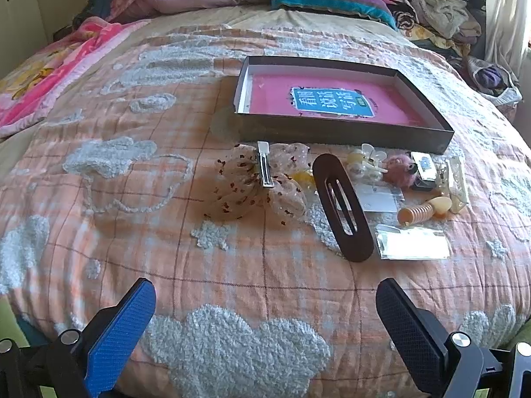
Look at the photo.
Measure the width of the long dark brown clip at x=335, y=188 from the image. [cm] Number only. 3.3
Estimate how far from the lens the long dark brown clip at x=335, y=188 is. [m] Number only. 0.247
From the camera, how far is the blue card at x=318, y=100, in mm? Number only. 387
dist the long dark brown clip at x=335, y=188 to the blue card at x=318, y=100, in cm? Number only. 20.5
